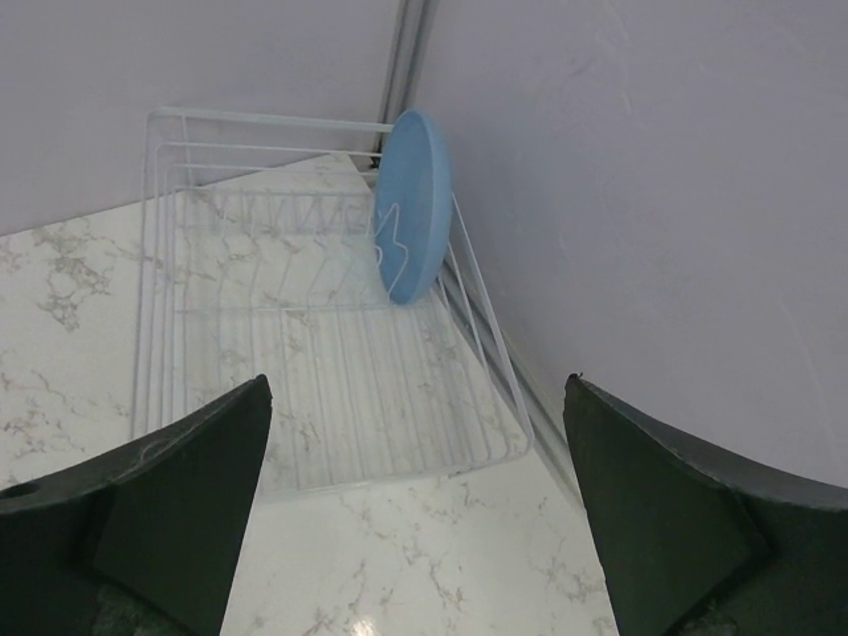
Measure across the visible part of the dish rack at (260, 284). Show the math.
Real span ≈ 38.9 cm
Edges: (141, 297), (493, 315)
Apparent span = √((493 - 141)² + (315 - 297)²) = 352 px
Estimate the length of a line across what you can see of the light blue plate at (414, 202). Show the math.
Real span ≈ 19.0 cm
Edges: (413, 110), (413, 301)
Apparent span = 301 - 110 = 191 px
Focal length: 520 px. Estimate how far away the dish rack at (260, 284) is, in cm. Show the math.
Distance from the camera = focal length × real span / apparent span = 520 × 38.9 / 352 = 57.5 cm
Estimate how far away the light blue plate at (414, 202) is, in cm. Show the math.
Distance from the camera = focal length × real span / apparent span = 520 × 19.0 / 191 = 51.7 cm
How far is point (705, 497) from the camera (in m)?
0.075
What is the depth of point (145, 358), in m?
0.511
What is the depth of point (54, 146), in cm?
48.9
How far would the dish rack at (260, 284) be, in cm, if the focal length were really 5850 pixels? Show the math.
Distance from the camera = focal length × real span / apparent span = 5850 × 38.9 / 352 = 646.5 cm
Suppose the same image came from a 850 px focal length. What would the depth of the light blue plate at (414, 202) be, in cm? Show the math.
Distance from the camera = focal length × real span / apparent span = 850 × 19.0 / 191 = 84.6 cm
